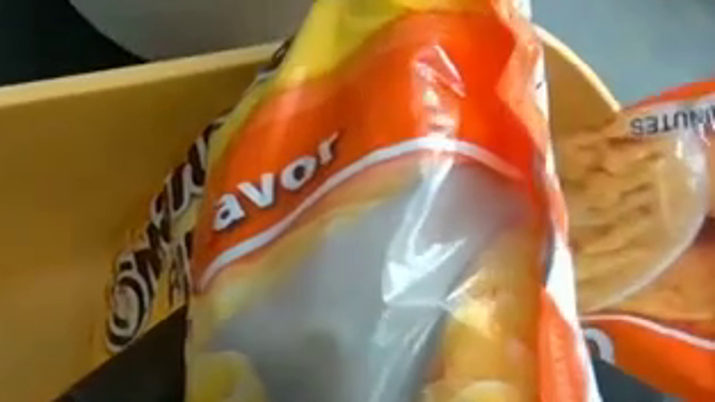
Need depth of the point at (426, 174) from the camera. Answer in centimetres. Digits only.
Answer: 7.4
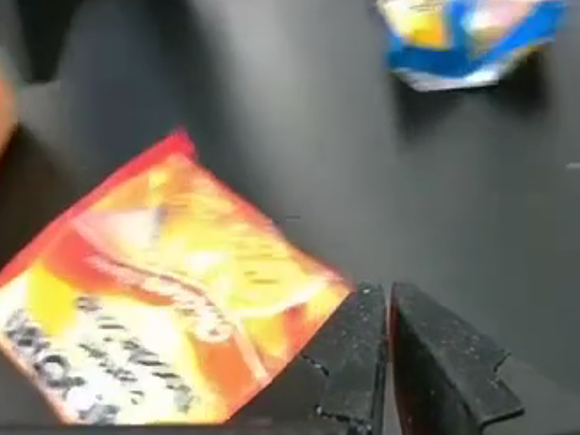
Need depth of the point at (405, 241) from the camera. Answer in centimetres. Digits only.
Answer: 25.8
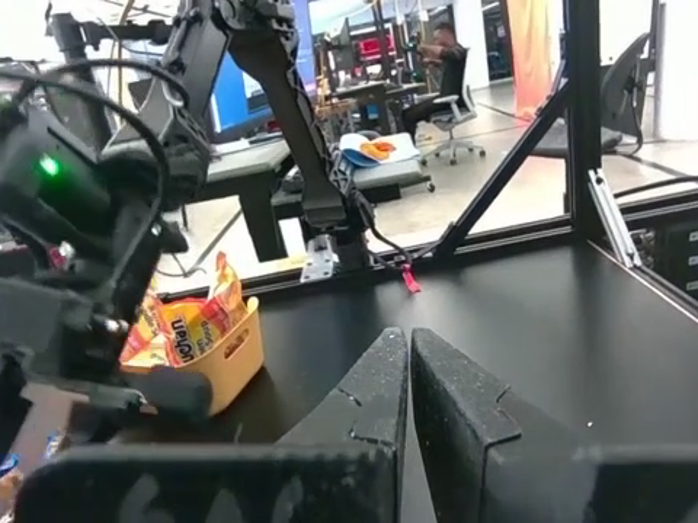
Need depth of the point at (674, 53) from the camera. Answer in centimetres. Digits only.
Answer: 338.1
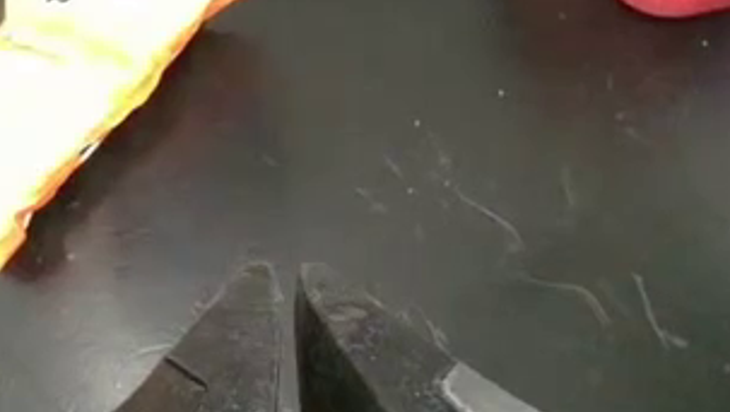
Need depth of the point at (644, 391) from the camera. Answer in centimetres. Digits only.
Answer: 22.9
